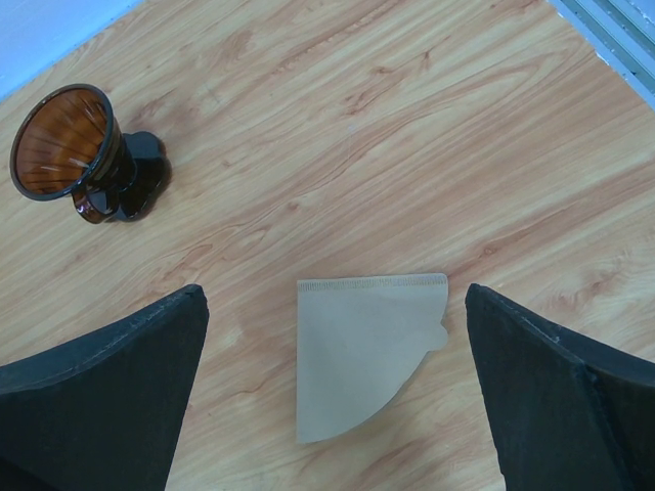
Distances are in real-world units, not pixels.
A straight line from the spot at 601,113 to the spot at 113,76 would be 19 inches long.
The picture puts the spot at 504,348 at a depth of 4 inches.
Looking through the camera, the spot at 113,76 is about 19 inches away.
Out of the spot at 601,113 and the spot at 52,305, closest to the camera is the spot at 601,113.
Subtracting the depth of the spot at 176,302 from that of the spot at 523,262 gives 7 inches.
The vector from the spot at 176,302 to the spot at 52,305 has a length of 15 inches.
